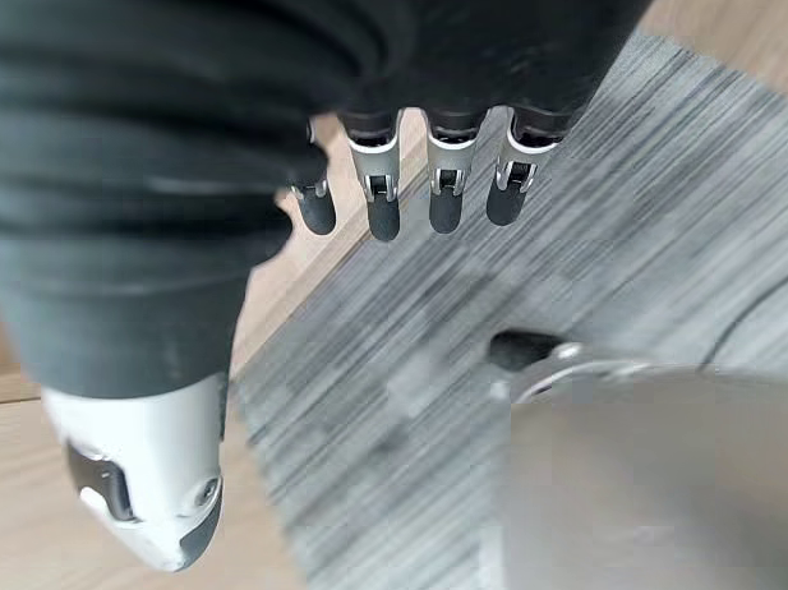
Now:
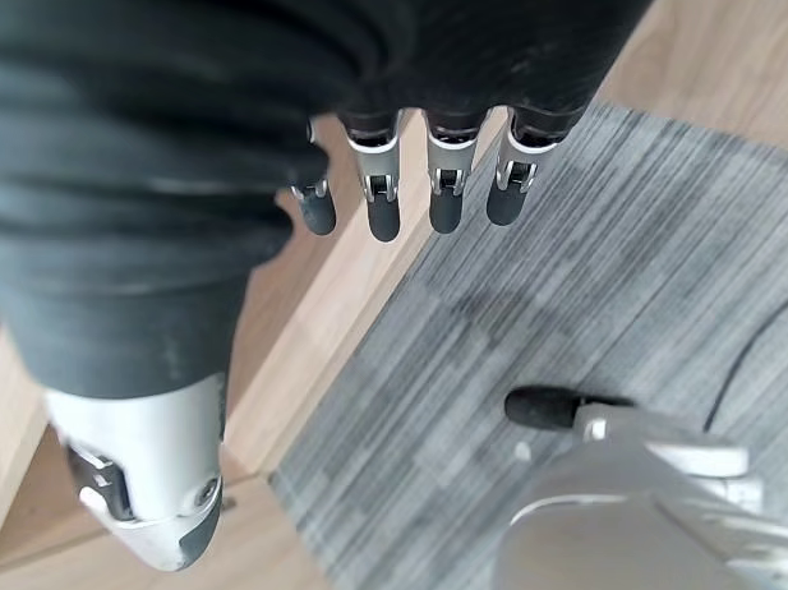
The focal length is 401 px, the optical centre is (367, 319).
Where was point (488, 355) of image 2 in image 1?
[481, 290]
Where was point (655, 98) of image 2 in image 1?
[715, 34]
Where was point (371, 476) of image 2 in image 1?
[337, 398]
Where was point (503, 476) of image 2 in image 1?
[475, 412]
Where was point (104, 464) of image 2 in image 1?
on the gripper
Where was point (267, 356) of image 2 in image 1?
hidden
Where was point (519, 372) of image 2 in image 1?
[509, 310]
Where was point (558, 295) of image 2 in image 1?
[566, 235]
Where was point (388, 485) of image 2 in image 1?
[354, 409]
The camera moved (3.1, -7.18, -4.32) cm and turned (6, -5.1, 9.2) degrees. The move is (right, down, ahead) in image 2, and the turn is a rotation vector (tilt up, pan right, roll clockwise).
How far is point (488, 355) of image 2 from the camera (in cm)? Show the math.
Same point in image 1: (481, 290)
Lens distortion: small
Corrected for the turn = (481, 290) rotated by (-6, 5.1, -9.2) degrees = (517, 310)
Shift in y = 310 - 355 = -45 px
Pixels from centre = 310 - 319 = -9 px
Depth = (focal length * move down - pixels from centre * move ahead) / shift = (401 * (-7.18) - (-9) * (-4.32)) / (-45) = (-2879.18 - 38.88) / (-45) = -2918.06 / (-45) = 64.8 cm
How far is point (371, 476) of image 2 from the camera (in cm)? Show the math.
Same point in image 1: (337, 398)
Lens distortion: small
Corrected for the turn = (337, 398) rotated by (-6, 5.1, -9.2) degrees = (389, 443)
Shift in y = 443 - 476 = -33 px
Pixels from centre = 443 - 319 = 124 px
Depth = (focal length * move down - pixels from centre * move ahead) / shift = (401 * (-7.18) - 124 * (-4.32)) / (-33) = (-2879.18 - (-535.68)) / (-33) = -2343.5 / (-33) = 71.0 cm
